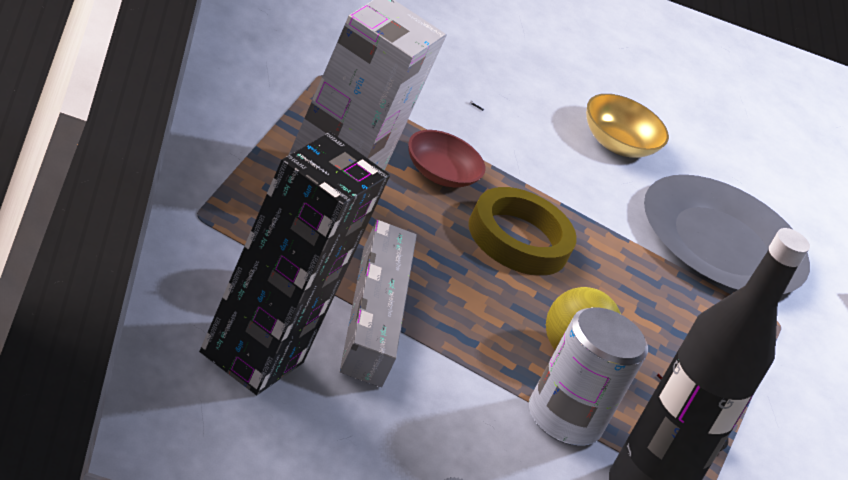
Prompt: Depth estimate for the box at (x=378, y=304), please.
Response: 230 cm

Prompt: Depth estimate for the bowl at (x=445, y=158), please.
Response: 259 cm

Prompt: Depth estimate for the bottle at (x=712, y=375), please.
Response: 217 cm

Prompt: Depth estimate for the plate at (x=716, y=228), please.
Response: 268 cm

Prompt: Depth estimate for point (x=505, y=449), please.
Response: 227 cm

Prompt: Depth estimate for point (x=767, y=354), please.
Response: 217 cm

